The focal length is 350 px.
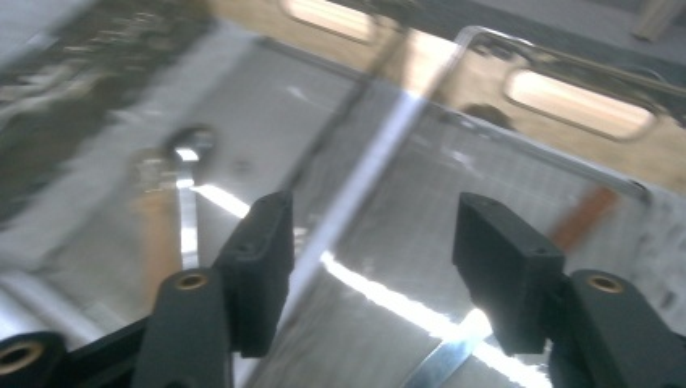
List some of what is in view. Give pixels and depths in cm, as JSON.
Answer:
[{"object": "brown handle", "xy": [588, 215], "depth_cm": 23.2}]

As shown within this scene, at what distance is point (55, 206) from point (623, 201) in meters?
0.403

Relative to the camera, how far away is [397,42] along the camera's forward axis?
260mm

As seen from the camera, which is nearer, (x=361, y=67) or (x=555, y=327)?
(x=555, y=327)

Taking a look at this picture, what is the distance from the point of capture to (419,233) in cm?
23.4

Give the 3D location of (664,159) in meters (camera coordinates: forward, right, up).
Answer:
(0.219, 0.202, 0.022)

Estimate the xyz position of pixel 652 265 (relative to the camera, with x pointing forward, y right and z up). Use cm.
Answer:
(19.9, 17.7, -4.1)

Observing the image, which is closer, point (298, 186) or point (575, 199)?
point (298, 186)

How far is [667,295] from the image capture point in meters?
0.176

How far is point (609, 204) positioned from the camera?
0.235 meters

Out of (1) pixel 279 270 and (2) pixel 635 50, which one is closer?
(1) pixel 279 270

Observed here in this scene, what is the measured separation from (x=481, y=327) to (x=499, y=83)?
0.159m

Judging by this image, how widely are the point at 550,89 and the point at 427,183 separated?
97mm

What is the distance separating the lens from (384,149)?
0.267m

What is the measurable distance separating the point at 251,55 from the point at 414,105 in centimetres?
15.5

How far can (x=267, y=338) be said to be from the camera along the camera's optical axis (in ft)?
0.233

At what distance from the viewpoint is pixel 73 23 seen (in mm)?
353

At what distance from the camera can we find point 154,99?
0.298 m
